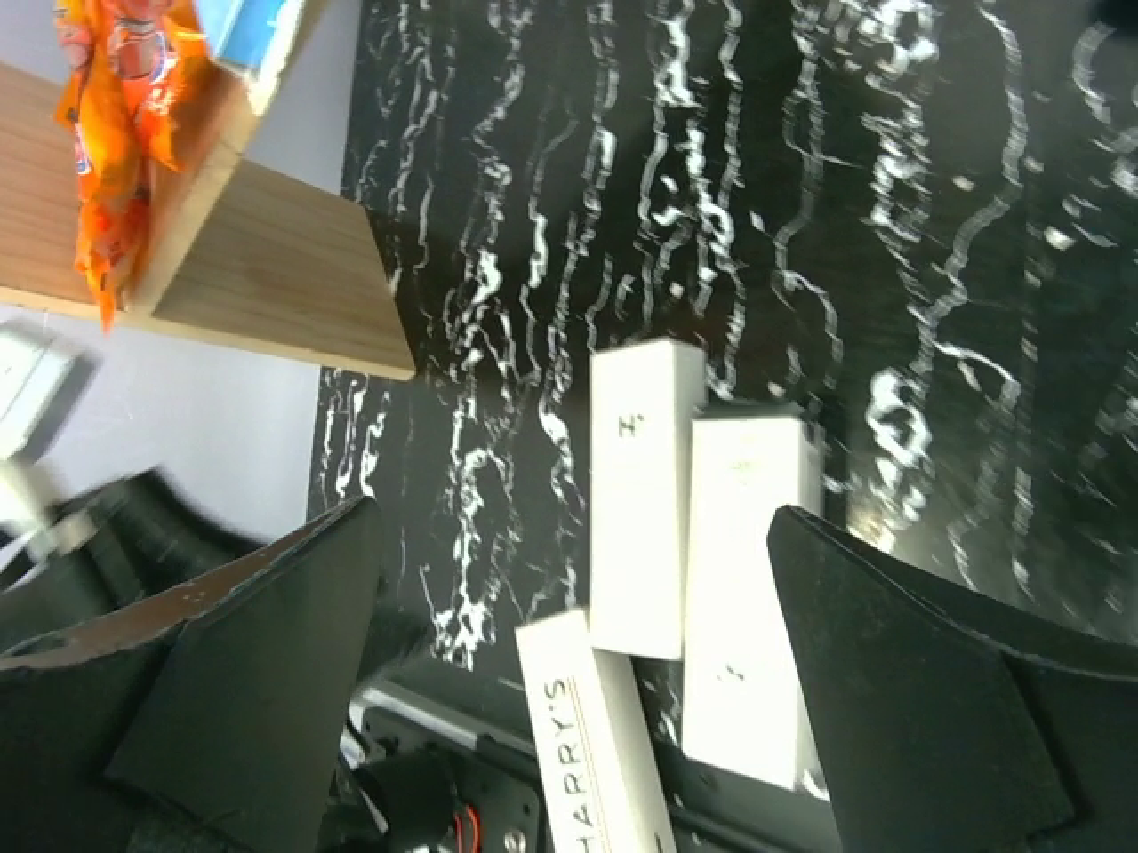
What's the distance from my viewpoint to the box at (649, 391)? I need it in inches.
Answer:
Depth: 14.7 inches.
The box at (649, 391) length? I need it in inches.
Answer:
About 6.5 inches, I think.
